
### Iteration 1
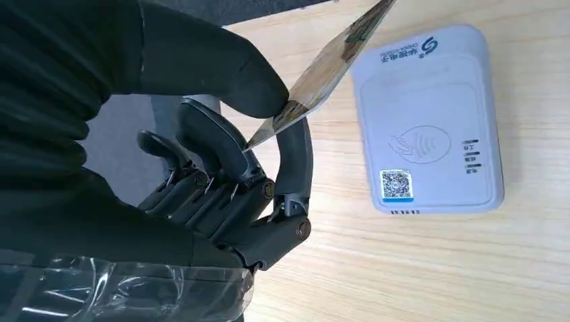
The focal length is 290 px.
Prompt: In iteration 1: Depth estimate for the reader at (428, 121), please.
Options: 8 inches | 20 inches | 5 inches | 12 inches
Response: 8 inches

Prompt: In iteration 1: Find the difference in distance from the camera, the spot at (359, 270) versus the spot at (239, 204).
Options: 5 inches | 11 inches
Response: 5 inches


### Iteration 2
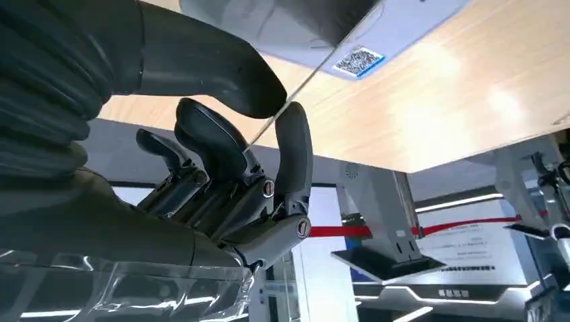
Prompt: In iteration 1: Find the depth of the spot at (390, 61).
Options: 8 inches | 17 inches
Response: 8 inches

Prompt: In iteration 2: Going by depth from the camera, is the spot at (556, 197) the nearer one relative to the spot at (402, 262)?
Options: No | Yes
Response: No

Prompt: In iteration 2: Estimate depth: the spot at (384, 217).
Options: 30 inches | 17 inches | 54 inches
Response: 54 inches

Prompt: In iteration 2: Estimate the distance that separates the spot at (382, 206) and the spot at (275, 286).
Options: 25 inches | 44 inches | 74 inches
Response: 74 inches

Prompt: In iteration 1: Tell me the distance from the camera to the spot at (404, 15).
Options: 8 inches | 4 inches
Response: 8 inches

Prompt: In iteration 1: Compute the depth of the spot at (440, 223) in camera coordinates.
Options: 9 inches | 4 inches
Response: 9 inches

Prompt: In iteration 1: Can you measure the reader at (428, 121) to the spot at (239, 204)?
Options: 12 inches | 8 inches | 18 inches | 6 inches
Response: 6 inches

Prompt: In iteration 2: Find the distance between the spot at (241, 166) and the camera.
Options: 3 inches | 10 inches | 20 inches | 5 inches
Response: 5 inches

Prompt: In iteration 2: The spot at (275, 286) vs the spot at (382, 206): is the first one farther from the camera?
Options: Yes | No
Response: Yes

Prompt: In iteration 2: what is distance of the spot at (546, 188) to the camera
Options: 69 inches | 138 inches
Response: 69 inches

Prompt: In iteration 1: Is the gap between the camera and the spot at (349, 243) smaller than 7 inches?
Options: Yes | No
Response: No

